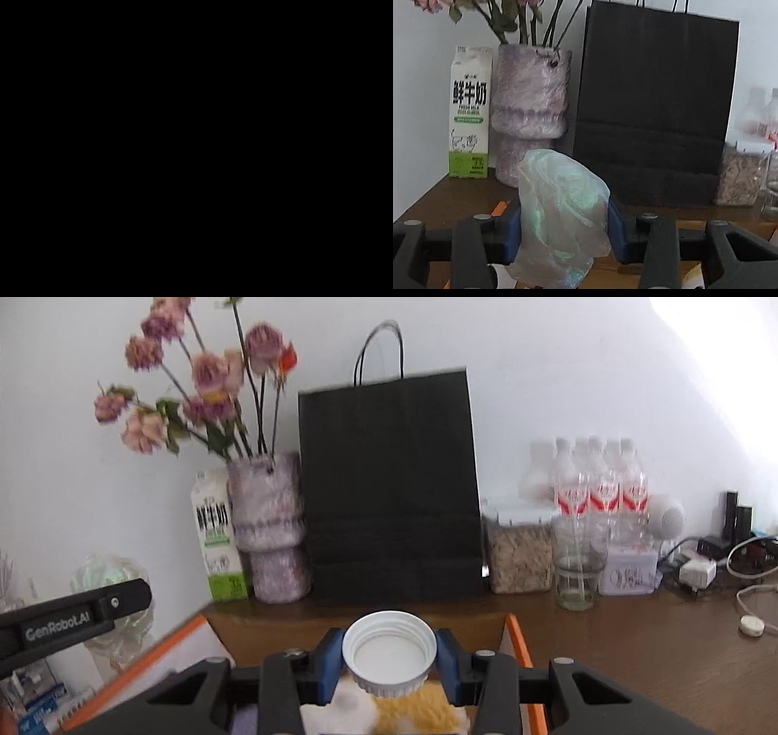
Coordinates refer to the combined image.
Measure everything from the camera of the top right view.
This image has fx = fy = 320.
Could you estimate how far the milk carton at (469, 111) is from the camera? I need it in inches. 21.1 inches
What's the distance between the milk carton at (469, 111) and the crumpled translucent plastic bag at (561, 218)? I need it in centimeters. 44.3 centimeters
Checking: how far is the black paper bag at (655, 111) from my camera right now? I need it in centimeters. 50.2 centimeters
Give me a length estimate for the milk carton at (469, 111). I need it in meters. 0.236 meters
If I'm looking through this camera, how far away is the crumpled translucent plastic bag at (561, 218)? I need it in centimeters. 12.9 centimeters
